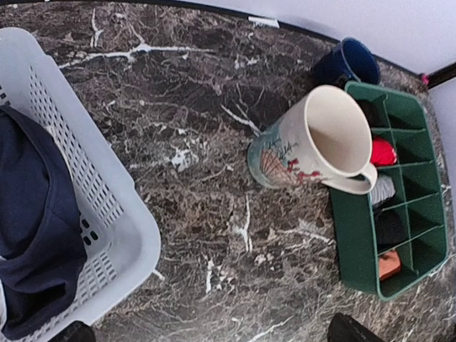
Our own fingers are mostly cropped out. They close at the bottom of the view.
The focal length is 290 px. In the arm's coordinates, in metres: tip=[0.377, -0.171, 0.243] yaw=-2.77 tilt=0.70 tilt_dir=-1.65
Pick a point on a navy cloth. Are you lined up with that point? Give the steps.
Navy cloth: pixel (26, 209)
Spot straight below the gripper: (139, 274)
Gap right in the image ≈ -0.113 m
Gap up in the image ≈ 0.061 m
Image right, in the arm's axes = (cos(yaw), sin(yaw)) = (cos(-2.77), sin(-2.77)) = (-0.932, -0.363)
Image up, in the arm's axes = (-sin(yaw), cos(yaw)) = (0.363, -0.932)
Move = gap right · image right + gap up · image up = -0.113 · (-0.932, -0.363) + 0.061 · (0.363, -0.932) = (0.127, -0.016) m
Target = tip + move = (0.377, -0.171) + (0.127, -0.016) = (0.504, -0.187) m
Distance to move = √(0.127² + (-0.016)²) = 0.128 m
Lined up (within 0.02 m)? 0.128 ≥ 0.02, so no
